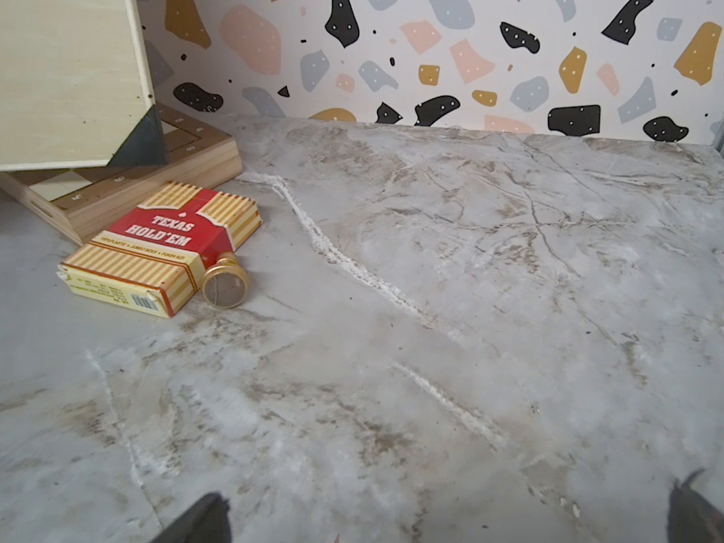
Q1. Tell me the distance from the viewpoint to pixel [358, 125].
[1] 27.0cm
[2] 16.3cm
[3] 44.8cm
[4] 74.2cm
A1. 3

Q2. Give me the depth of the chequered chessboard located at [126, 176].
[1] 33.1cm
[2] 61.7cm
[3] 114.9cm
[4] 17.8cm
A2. 1

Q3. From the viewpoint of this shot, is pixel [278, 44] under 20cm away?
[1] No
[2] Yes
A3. 1

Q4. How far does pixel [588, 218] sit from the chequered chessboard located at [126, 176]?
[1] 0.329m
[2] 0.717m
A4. 1

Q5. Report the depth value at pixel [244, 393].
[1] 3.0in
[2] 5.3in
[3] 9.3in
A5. 3

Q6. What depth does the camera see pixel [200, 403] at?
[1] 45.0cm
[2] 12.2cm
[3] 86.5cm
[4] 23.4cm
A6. 4

